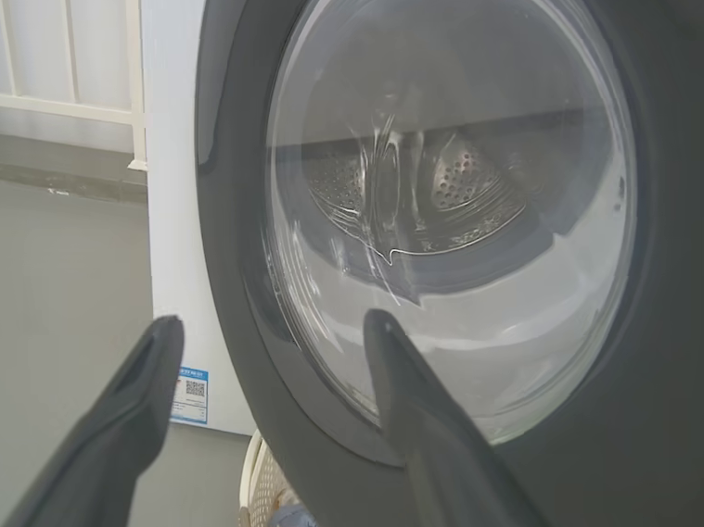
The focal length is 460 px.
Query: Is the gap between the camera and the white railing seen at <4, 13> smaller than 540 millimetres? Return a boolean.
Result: False
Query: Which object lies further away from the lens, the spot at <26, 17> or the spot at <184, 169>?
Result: spot at <26, 17>
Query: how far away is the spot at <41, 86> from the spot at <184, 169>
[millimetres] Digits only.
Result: 1021
